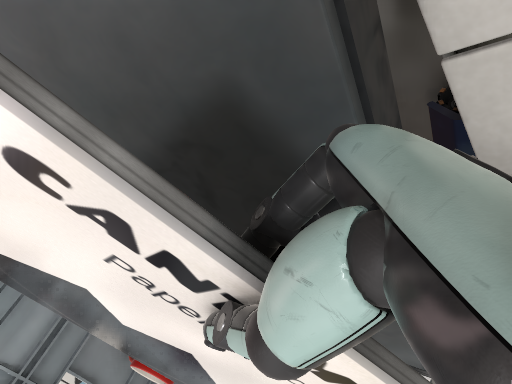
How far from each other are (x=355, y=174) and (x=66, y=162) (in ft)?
0.269

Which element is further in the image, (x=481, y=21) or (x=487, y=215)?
(x=481, y=21)

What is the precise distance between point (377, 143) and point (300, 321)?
1.95 inches

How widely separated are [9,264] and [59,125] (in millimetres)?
217

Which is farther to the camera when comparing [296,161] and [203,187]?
[203,187]

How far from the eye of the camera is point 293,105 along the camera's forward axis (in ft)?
0.789

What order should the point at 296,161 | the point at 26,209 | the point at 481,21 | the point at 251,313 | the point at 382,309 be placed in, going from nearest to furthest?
the point at 382,309 < the point at 251,313 < the point at 26,209 < the point at 481,21 < the point at 296,161

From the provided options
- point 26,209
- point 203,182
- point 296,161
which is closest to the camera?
point 26,209

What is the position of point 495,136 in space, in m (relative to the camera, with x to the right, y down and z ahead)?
(0.154, -0.036, 0.265)

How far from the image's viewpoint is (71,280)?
9.43 inches

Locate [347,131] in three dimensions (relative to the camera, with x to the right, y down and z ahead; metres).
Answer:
(0.028, -0.019, 0.128)

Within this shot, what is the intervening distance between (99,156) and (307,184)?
0.071 meters

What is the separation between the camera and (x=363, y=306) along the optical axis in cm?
8.8

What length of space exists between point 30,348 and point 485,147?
2.111ft

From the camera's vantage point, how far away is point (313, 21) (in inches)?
7.71

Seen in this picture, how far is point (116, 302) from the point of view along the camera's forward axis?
0.777 ft

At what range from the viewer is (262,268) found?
0.131 m

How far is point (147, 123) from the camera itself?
0.313 m

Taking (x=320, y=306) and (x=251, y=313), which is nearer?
(x=320, y=306)

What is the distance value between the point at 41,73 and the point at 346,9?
9.56 inches

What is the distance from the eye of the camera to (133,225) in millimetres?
136

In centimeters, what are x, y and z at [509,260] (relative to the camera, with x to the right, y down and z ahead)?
(3.7, 1.0, 6.0)

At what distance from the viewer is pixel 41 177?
0.136 metres
